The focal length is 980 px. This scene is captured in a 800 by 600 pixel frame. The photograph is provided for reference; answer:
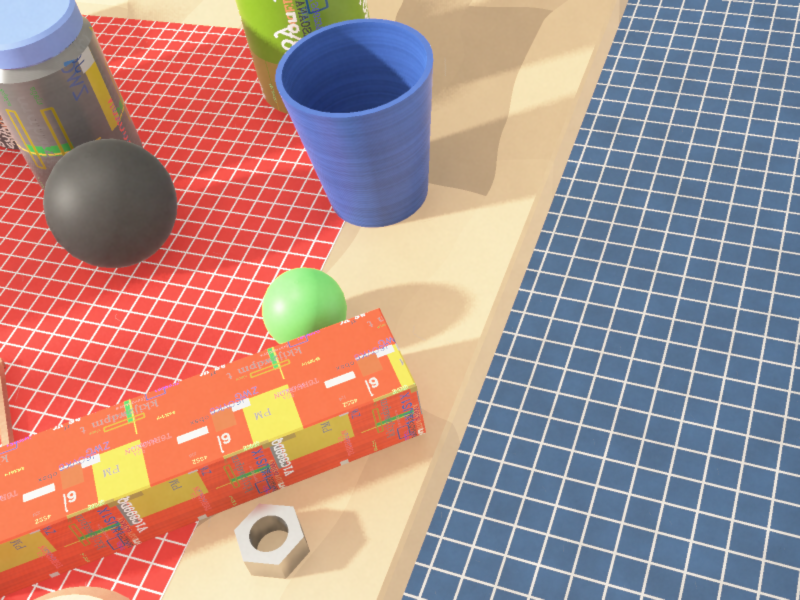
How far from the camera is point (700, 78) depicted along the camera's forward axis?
1705 millimetres

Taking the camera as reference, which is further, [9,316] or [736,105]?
[736,105]

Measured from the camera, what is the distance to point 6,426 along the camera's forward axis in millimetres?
460

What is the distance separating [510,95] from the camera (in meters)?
0.58

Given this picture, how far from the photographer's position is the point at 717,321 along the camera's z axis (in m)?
1.37

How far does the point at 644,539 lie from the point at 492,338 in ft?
2.57

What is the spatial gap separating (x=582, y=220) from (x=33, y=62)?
1.13 metres

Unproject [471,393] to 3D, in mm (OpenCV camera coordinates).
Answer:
(34, 44, 462)

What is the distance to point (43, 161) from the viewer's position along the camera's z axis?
21.19 inches

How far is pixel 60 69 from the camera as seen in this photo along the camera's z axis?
49.9cm

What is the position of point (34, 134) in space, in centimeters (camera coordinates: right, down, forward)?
(-19.5, -8.8, 52.2)

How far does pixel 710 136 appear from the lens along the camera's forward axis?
1.61m

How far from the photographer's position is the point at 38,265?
535mm

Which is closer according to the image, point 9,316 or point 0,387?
point 0,387

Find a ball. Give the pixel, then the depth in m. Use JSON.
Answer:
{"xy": [302, 304], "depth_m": 0.444}

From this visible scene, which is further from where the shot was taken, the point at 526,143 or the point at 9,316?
the point at 526,143

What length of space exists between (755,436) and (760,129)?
1.946 feet

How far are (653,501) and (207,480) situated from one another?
2.987ft
